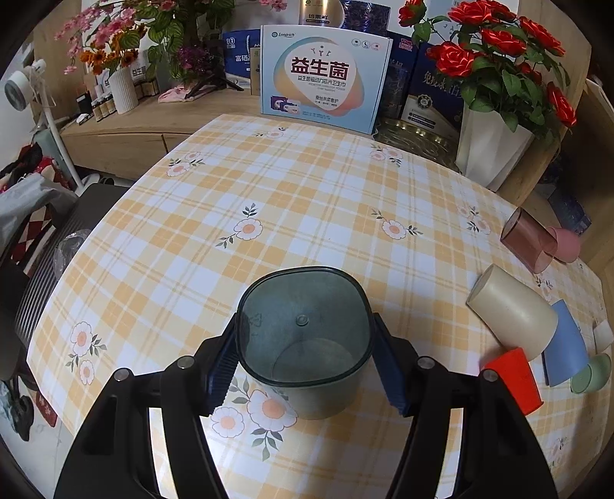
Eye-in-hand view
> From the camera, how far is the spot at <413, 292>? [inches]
About 8.7 in
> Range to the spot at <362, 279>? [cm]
About 22.5 cm
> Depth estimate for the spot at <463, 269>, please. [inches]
About 9.6 in
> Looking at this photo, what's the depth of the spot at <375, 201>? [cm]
About 29.3 cm
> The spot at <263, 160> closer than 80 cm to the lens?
Yes
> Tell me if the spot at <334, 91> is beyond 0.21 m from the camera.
Yes
